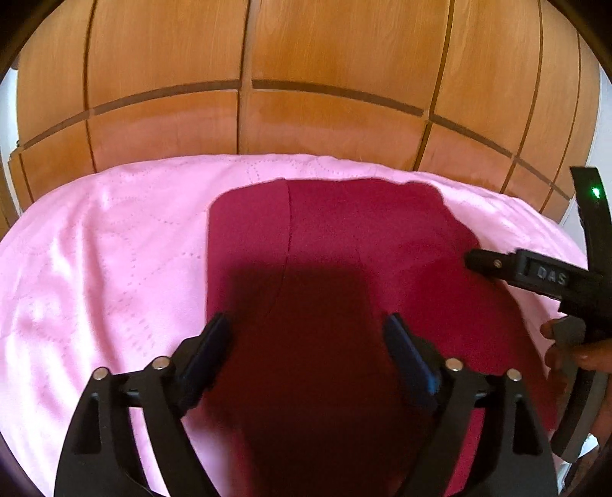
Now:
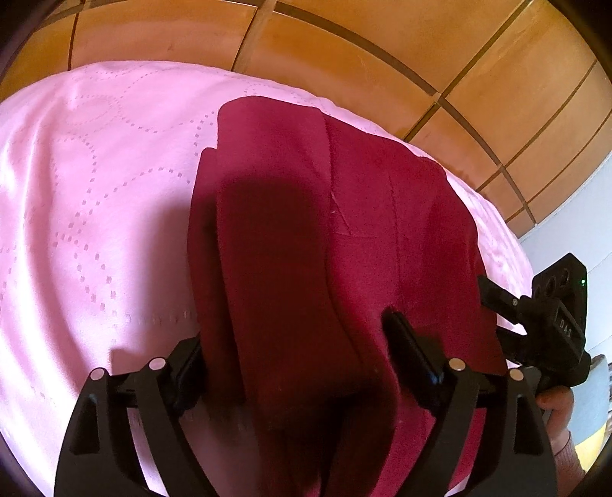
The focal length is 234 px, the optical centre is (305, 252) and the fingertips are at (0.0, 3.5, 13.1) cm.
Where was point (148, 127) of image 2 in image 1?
[171, 220]
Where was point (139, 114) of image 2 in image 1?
[162, 209]
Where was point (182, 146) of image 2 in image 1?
[198, 233]
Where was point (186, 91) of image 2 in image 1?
[198, 184]
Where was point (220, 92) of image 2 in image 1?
[227, 177]
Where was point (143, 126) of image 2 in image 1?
[167, 220]
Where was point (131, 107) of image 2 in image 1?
[155, 204]
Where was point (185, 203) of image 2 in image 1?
[204, 277]
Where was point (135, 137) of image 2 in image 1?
[162, 230]
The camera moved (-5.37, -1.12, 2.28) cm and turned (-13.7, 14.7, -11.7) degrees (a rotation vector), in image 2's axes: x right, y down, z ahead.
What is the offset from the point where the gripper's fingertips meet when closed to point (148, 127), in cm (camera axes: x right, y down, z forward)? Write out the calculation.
Match in image 1: (171, 220)
Lens distortion: too large to triangulate
Estimated depth: about 15.1 cm
Right of the camera: about -14.0 cm
Down from the camera: about -11.2 cm
Offset = (right, down, depth) - fingertips = (-14.0, -11.2, 15.1) - (0.0, 3.5, 13.1) = (-14.0, -14.7, 2.0) cm
If I closed now, would that point be between the fingertips? no
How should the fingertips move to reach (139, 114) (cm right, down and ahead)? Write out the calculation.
Match in image 1: (162, 209)
Lens distortion: too large to triangulate
Estimated depth: about 15.2 cm
Right of the camera: about -16.0 cm
Down from the camera: about -13.4 cm
Offset = (right, down, depth) - fingertips = (-16.0, -13.4, 15.2) - (0.0, 3.5, 13.1) = (-16.0, -16.9, 2.1) cm
If I closed now, would that point be between the fingertips? no
